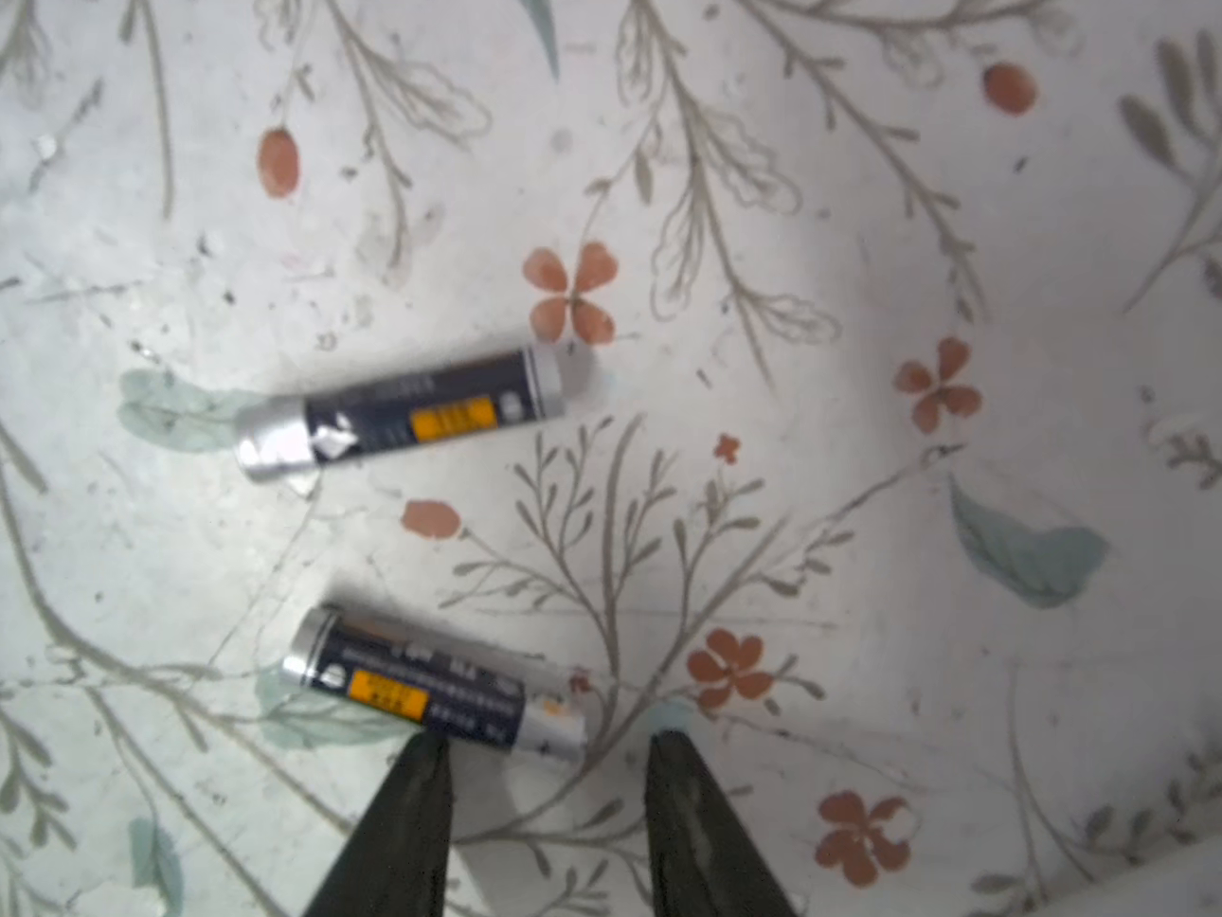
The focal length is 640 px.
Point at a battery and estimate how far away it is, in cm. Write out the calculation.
Pixel: (370, 659)
Edges: (295, 634), (586, 736)
Apparent size = √((586 - 295)² + (736 - 634)²) = 308 px
True size ≈ 4.5 cm
Depth = focal length · true size / apparent size = 640 · 4.5 / 308 = 9.4 cm
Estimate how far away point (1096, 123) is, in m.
0.088
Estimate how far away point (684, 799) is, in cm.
7.7
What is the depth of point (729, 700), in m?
0.098
